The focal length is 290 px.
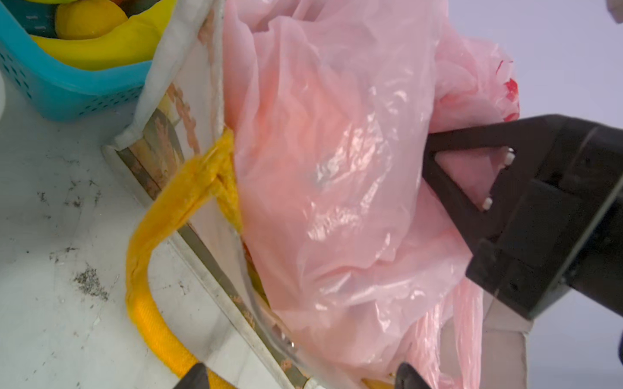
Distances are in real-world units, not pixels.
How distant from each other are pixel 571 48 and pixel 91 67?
48.6cm

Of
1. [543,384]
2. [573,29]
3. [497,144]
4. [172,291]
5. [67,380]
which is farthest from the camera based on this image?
[543,384]

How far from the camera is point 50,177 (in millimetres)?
226

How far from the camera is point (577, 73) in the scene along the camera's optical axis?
1.173 ft

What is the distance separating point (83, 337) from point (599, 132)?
0.302 metres

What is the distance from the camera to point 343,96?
0.321 ft

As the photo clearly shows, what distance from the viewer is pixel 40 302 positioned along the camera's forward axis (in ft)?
0.638

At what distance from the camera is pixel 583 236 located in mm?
92

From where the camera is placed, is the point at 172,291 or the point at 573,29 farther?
the point at 573,29

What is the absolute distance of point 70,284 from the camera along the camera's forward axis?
21.0 cm

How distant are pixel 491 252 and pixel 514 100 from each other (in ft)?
0.286

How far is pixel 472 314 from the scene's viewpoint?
167 mm

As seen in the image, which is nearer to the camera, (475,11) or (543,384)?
(475,11)

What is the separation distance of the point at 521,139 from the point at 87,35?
304 millimetres

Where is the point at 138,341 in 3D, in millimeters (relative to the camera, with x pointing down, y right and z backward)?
(112, -140, -226)

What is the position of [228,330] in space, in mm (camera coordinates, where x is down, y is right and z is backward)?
(128, -84, -282)

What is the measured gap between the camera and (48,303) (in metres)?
0.197
